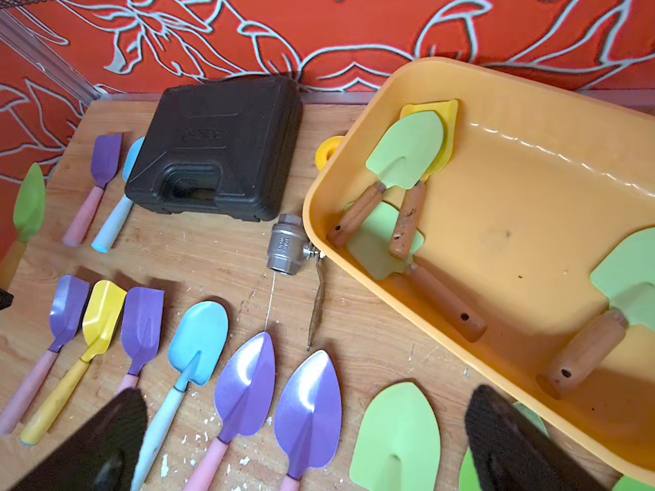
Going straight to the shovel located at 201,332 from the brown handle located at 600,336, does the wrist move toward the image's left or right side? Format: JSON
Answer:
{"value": "left"}
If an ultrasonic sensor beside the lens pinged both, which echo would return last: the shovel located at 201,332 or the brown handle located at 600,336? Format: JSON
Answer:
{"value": "the shovel"}
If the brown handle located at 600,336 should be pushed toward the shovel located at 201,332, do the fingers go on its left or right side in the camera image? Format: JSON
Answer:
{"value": "right"}
